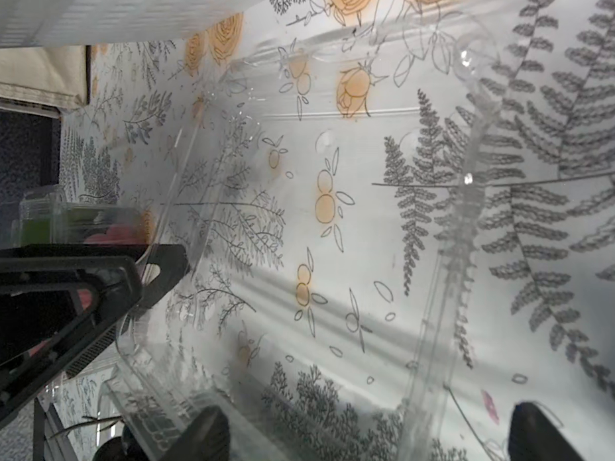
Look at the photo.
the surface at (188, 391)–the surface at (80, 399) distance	298 millimeters.
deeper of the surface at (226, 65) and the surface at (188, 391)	The surface at (188, 391).
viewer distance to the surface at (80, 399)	526 millimeters.
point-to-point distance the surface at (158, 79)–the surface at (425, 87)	245 millimeters.
